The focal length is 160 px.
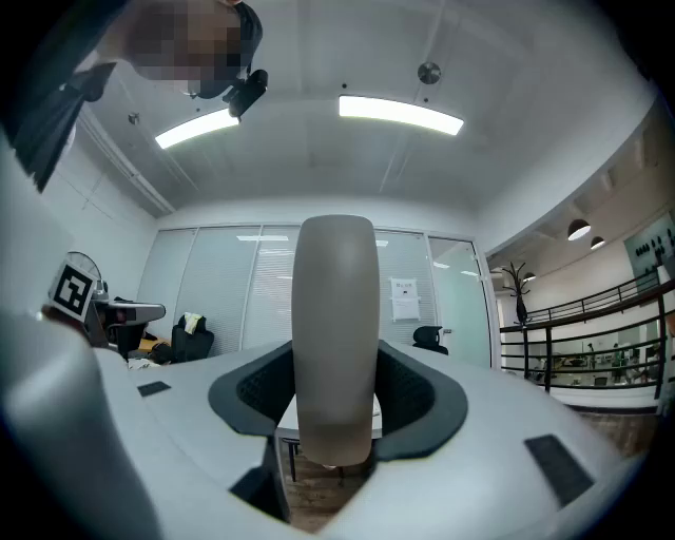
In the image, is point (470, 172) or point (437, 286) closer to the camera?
point (437, 286)

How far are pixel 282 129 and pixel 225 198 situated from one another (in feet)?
4.401

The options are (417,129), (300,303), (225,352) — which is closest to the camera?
(300,303)

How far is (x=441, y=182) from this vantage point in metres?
2.362

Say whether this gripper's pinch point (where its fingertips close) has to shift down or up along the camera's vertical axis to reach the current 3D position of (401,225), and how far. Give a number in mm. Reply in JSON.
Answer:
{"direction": "up", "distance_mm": 577}

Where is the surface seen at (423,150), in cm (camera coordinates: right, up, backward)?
(126.3, 168.5, -189.4)

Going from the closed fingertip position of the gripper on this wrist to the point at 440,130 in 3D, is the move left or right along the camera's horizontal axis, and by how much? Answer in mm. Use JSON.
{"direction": "right", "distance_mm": 978}

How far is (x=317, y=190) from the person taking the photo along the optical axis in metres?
2.158

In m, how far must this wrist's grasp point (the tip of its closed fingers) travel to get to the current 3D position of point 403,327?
1.735

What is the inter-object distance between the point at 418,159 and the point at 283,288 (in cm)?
264.8

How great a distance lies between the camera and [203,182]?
7.287 feet

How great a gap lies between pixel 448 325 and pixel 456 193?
2233mm

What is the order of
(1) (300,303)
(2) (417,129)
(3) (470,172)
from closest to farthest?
(1) (300,303) < (2) (417,129) < (3) (470,172)

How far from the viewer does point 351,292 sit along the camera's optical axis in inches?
3.17

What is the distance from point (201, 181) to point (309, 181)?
211.4 cm

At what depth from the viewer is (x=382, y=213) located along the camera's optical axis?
2.060 m

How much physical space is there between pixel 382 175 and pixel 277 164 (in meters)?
1.704

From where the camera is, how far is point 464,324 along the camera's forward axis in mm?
1630

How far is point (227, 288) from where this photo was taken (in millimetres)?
1633

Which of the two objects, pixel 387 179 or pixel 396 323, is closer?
pixel 396 323

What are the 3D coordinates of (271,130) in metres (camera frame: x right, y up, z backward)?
(-0.930, 1.890, -1.761)

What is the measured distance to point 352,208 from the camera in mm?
2068

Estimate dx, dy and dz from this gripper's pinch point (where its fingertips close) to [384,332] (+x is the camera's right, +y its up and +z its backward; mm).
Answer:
(490, -654, -1436)

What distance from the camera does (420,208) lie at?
6.996 ft

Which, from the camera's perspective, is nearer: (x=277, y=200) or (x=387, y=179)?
(x=277, y=200)

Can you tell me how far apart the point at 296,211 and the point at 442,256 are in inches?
80.11

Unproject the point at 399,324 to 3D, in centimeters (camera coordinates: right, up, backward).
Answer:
(65.3, -63.6, -157.7)
